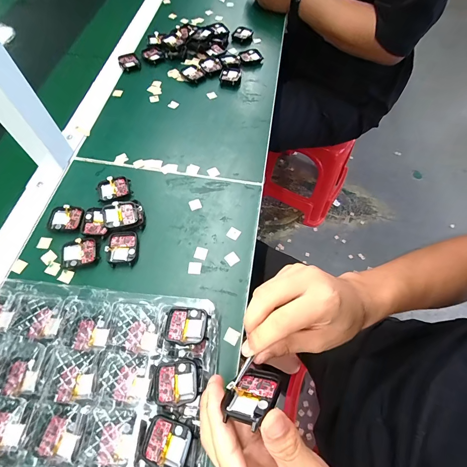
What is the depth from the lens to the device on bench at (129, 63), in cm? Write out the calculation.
Opposite edges: (119, 65), (139, 60)
True size across the view ≈ 4.1 cm
Size in pixels = sqrt((139 - 119)^2 + (65 - 60)^2) = 21 px
Focal length ≈ 280 px
Depth = focal length * true size / size in pixels = 280 * 4.1 / 21 = 54.7 cm
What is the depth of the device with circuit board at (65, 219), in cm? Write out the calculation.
Opposite edges: (49, 218), (82, 218)
True size across the view ≈ 4.5 cm
Size in pixels = 82 - 49 = 33 px
Depth = focal length * true size / size in pixels = 280 * 4.5 / 33 = 38.2 cm
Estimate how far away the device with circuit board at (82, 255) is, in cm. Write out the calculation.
Opposite edges: (61, 253), (98, 253)
True size across the view ≈ 4.7 cm
Size in pixels = 98 - 61 = 37 px
Depth = focal length * true size / size in pixels = 280 * 4.7 / 37 = 35.6 cm
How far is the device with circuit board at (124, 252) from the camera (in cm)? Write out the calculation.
Opposite edges: (122, 232), (122, 265)
True size across the view ≈ 4.3 cm
Size in pixels = 265 - 232 = 33 px
Depth = focal length * true size / size in pixels = 280 * 4.3 / 33 = 36.5 cm
